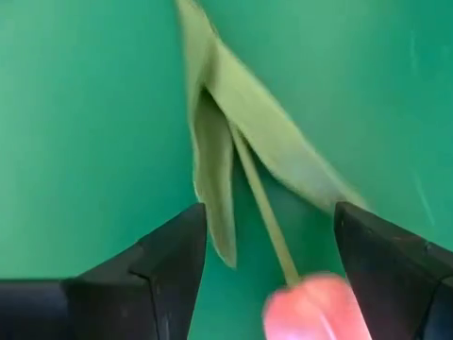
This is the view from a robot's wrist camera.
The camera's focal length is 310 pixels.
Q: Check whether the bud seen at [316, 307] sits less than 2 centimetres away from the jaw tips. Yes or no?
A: No.
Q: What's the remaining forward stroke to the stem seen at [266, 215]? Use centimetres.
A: It's 0.6 centimetres.
